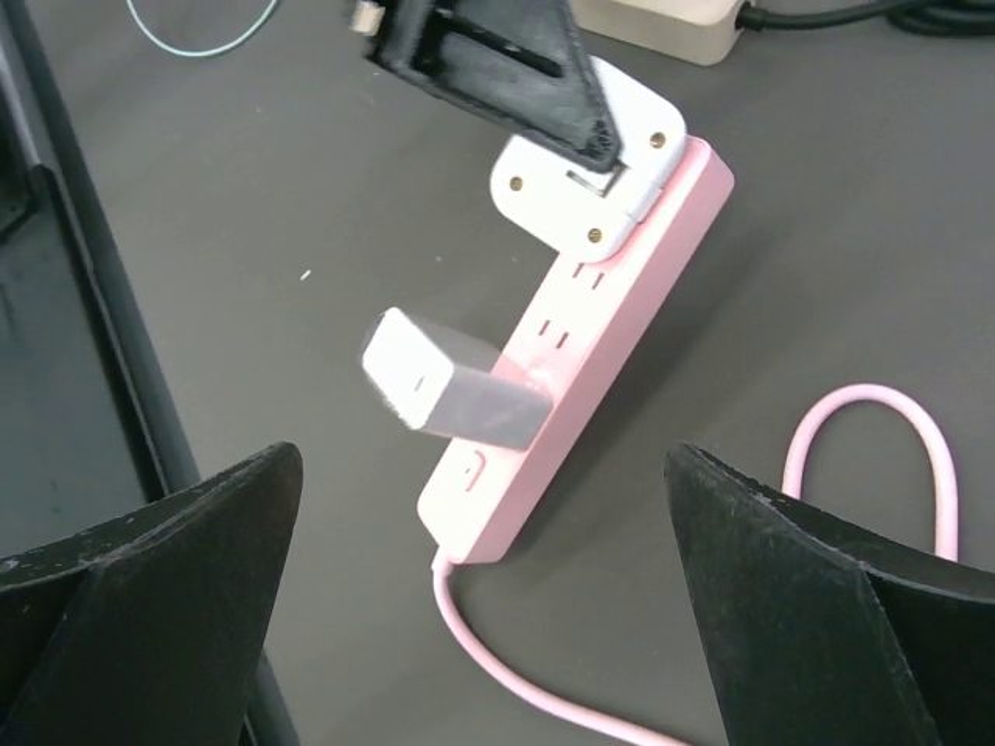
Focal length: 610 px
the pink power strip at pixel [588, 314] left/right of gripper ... Right.
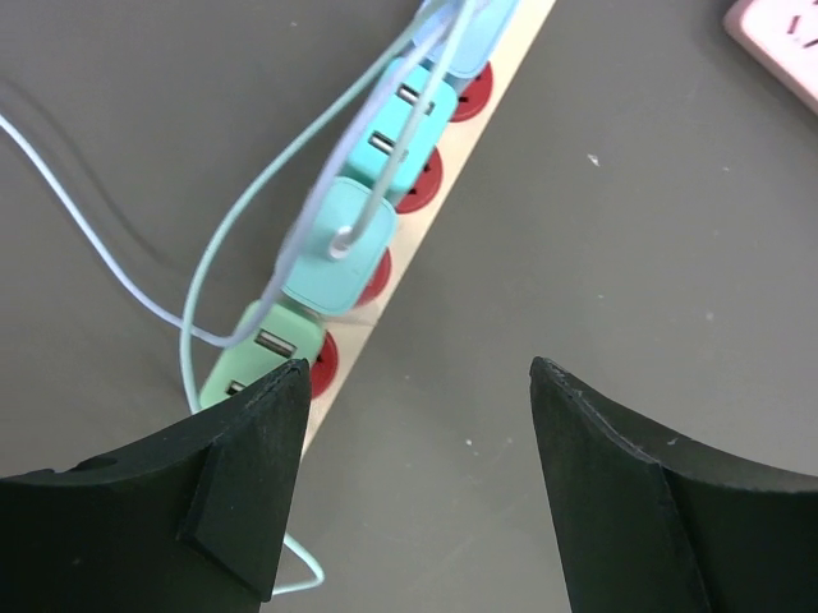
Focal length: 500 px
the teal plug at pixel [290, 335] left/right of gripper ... Left.
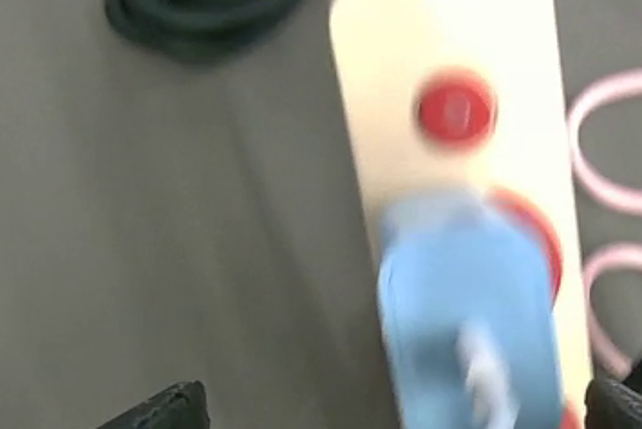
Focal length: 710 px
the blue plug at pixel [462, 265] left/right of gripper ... Right.
